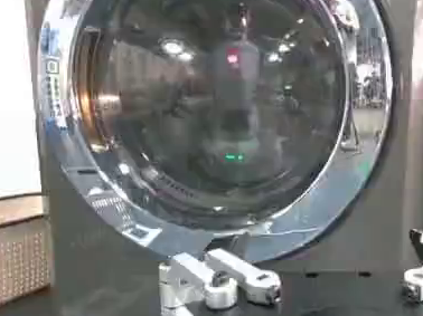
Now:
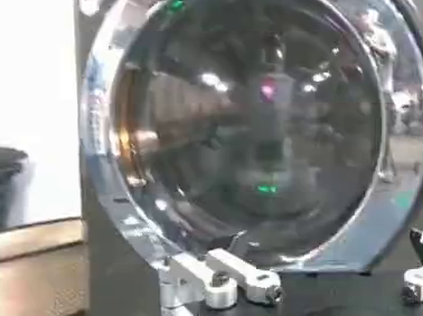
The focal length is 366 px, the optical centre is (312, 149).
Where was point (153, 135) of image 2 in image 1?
[116, 102]
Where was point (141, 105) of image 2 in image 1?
[103, 71]
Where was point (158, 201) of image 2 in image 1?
[122, 167]
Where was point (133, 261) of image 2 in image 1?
[102, 232]
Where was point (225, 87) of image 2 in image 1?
[189, 56]
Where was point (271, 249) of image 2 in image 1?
[236, 214]
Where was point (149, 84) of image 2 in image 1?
[110, 49]
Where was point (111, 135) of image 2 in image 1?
[71, 102]
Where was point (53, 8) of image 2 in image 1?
out of view
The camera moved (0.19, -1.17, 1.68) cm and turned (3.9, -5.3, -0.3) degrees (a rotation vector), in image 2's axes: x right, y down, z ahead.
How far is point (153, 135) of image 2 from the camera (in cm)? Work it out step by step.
Match in image 1: (116, 102)
Lens distortion: small
Corrected for the turn = (116, 102) rotated by (-3.9, 5.3, 0.3) degrees = (159, 128)
Shift in y = 128 - 135 = -7 px, too small to triangulate
Depth ≈ 59.1 cm
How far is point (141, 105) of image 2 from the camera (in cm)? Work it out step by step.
Match in image 1: (103, 71)
Lens distortion: small
Corrected for the turn = (103, 71) rotated by (-3.9, 5.3, 0.3) degrees = (148, 99)
Shift in x = 148 - 141 = 7 px, too small to triangulate
Depth ≈ 57.5 cm
